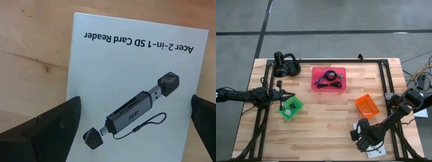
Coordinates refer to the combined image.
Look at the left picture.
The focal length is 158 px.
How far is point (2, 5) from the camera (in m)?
0.110
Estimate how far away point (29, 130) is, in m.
0.063
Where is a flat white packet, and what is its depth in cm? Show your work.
Location: (134, 84)
Opposite edges: (67, 89), (190, 104)
Span in the image = sqrt((190 - 67)**2 + (104 - 89)**2) = 124 px
Physical span ~ 8.5 cm
Depth = focal length * physical span / span in the image = 158 * 8.5 / 124 = 10.8 cm
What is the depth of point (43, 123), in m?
0.068
